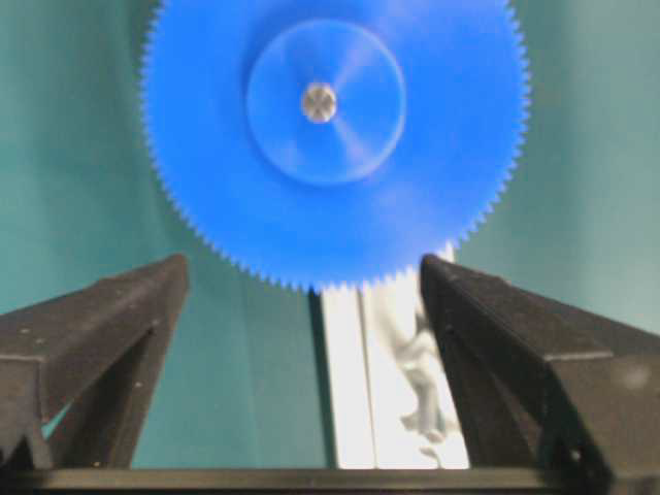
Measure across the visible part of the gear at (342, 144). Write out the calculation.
Real size ≈ 15.1 cm
Opposite edges: (150, 144), (521, 144)
Apparent size = 521 - 150 = 371 px
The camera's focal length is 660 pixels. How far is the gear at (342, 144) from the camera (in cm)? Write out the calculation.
Distance from the camera = focal length · real size / apparent size = 660 · 15.1 / 371 = 26.9 cm
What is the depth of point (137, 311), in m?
0.133
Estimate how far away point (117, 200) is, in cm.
33.8
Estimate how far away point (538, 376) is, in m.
0.095
